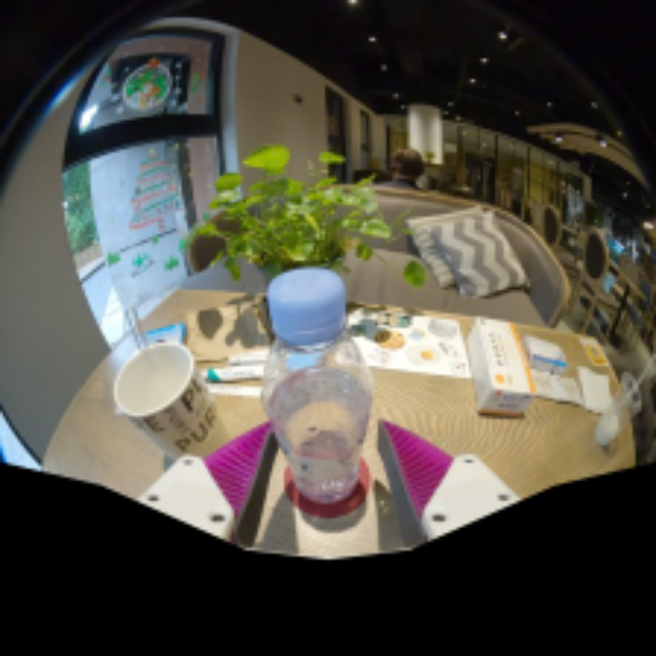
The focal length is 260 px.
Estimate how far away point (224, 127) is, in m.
1.197
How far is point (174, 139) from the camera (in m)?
0.913
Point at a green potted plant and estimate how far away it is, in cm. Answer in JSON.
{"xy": [285, 224], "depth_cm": 33.4}
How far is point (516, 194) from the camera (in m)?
4.128
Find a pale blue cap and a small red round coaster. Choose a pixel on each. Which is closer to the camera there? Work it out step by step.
Pale blue cap: at (306, 306), depth ≈ 8.9 cm
Small red round coaster: at (326, 511), depth ≈ 20.1 cm
Depths: 8.9 < 20.1
Answer: pale blue cap
